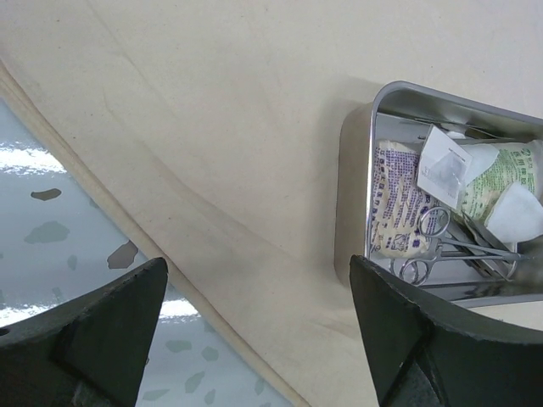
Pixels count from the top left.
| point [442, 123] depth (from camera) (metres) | 0.288 |
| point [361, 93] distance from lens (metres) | 0.260 |
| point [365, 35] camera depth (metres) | 0.261 |
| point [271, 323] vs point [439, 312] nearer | point [439, 312] |
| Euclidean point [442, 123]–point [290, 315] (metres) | 0.210 |
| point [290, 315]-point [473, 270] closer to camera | point [290, 315] |
